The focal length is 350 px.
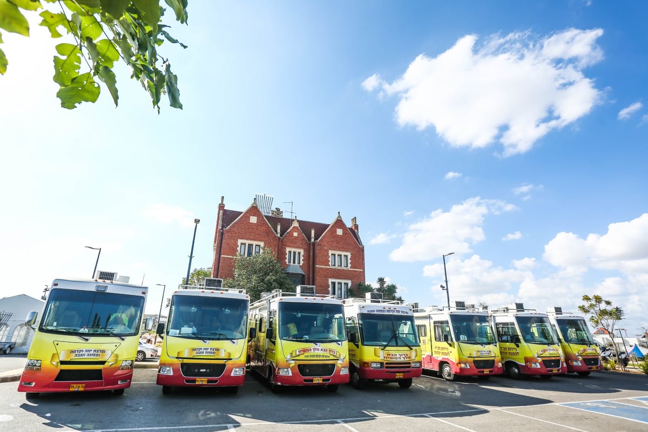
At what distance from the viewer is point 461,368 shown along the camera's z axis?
46.4 ft

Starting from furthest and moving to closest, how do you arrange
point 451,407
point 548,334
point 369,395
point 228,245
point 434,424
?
1. point 228,245
2. point 548,334
3. point 369,395
4. point 451,407
5. point 434,424

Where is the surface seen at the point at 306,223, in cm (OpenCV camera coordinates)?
(-205, 91, 4038)

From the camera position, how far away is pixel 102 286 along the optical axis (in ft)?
32.4

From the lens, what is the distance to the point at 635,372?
62.5ft

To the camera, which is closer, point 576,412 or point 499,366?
point 576,412

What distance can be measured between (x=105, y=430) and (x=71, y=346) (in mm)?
3119

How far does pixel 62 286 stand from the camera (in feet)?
31.0

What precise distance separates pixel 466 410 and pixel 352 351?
471 cm

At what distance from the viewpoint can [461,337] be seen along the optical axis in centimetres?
1470

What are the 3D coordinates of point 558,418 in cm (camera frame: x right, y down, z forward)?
(582, 504, 862)

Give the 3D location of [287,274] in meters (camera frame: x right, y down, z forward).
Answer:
(-3.55, 5.65, 33.69)

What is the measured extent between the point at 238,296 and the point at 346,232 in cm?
2754

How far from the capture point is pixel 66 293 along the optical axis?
942 cm

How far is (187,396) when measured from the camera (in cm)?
1001

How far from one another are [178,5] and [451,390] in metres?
14.4

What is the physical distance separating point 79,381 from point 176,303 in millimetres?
2935

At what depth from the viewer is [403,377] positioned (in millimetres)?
12125

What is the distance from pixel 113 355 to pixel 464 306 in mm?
14418

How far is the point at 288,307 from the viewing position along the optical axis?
11758 mm

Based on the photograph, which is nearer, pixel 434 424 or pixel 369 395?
pixel 434 424

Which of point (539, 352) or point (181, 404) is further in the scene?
point (539, 352)

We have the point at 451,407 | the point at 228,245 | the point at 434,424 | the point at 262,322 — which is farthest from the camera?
the point at 228,245
